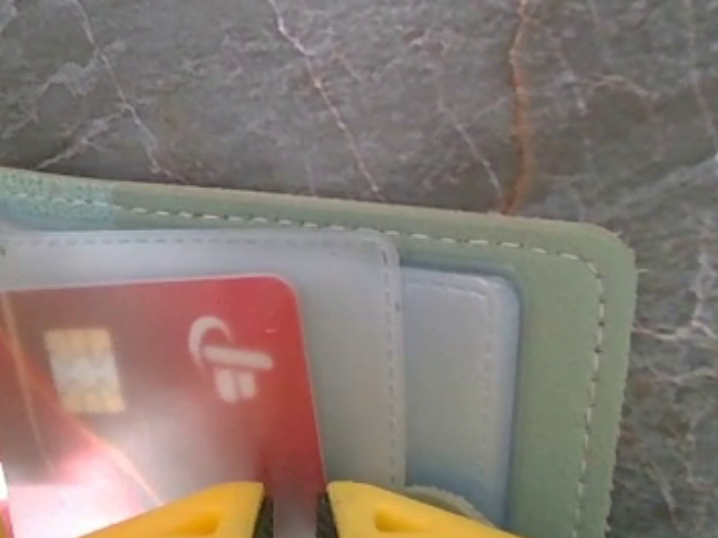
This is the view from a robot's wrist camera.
Input: depth of the green card holder at (563,345)
Output: Looking through the camera, the green card holder at (563,345) is about 84mm away.
Input: How far do you reckon the red card at (156,365) is from the green card holder at (563,345)?
Output: The vector from the red card at (156,365) to the green card holder at (563,345) has a length of 45mm.
Input: What depth would a depth sensor at the camera report for the spot at pixel (698,88)?
Output: The spot at pixel (698,88) has a depth from the camera of 74mm.
Input: Find the distance between the red card at (156,365) and the camera.
Output: The range from the camera to the red card at (156,365) is 90mm.
